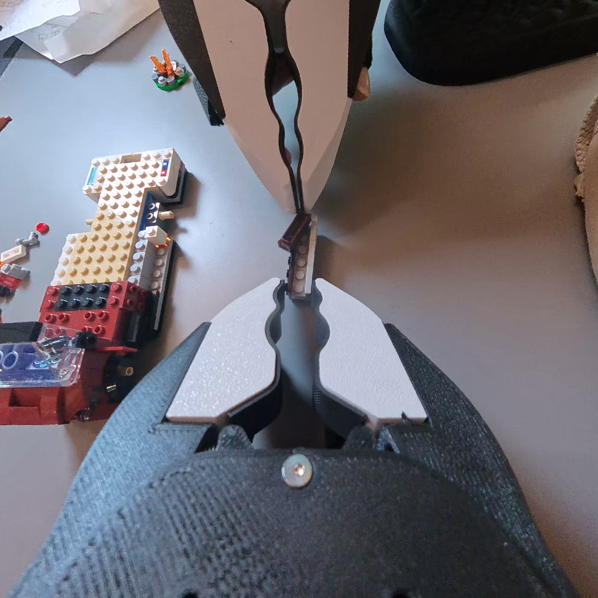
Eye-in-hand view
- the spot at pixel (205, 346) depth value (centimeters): 8
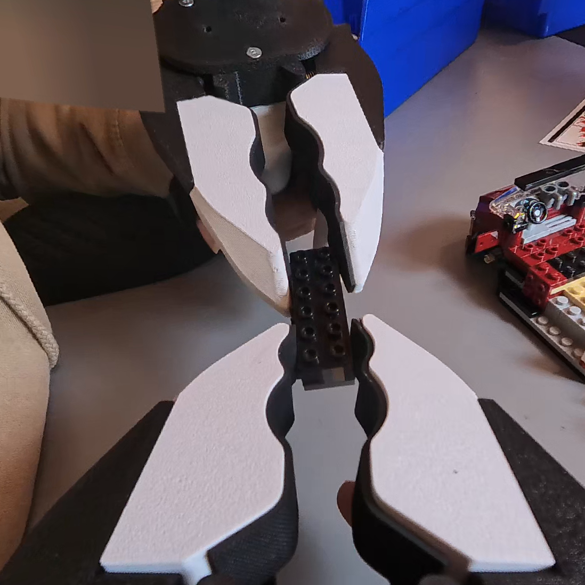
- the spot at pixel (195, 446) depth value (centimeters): 8
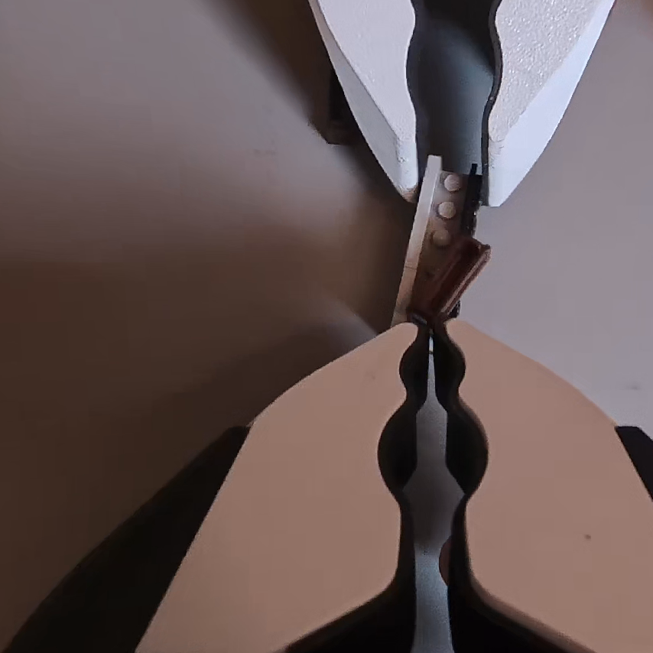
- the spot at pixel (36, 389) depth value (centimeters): 17
